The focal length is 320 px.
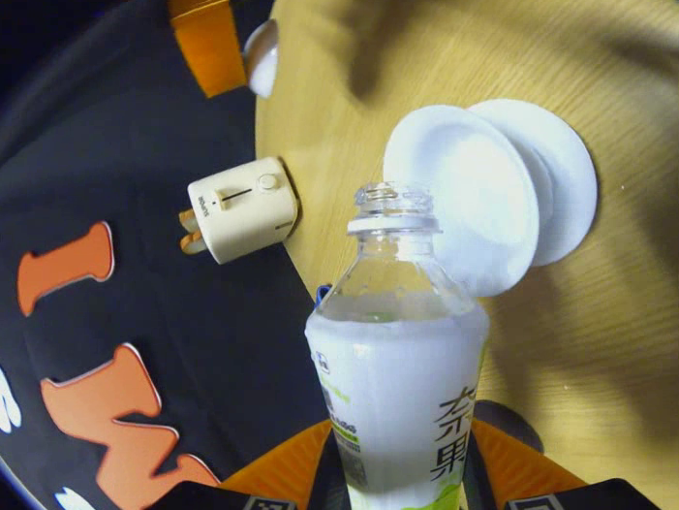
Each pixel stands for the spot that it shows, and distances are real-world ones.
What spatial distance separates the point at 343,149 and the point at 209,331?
19.57 inches

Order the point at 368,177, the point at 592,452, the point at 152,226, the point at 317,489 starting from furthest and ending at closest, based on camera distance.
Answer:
1. the point at 152,226
2. the point at 368,177
3. the point at 592,452
4. the point at 317,489

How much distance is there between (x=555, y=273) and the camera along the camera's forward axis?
0.416 ft

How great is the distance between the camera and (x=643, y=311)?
83mm

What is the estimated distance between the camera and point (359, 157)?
0.261 metres

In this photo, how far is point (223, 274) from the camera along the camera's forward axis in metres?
0.632

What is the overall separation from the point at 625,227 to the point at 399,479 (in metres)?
0.142

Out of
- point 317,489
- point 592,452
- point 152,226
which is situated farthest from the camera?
point 152,226

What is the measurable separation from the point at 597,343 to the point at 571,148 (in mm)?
109

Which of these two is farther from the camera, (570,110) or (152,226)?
(152,226)

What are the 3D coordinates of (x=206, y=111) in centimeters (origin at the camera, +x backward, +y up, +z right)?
(-57.2, 36.3, -30.6)

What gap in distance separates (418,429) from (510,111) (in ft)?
0.481

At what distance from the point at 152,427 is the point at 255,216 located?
51.3 cm

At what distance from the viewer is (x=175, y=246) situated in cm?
60.5

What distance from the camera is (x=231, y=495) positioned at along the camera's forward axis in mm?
59

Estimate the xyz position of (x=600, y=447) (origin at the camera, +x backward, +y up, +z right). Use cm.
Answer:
(-10.7, -13.8, 16.3)

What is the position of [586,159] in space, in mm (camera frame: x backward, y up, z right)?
(-89, 48, 94)

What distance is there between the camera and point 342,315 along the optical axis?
0.275ft

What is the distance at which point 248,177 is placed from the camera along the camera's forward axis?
0.437m

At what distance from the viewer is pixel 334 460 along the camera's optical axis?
9.4 cm

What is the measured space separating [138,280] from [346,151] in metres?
0.531

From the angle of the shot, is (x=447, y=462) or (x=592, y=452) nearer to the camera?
(x=447, y=462)

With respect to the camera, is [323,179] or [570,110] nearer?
[570,110]
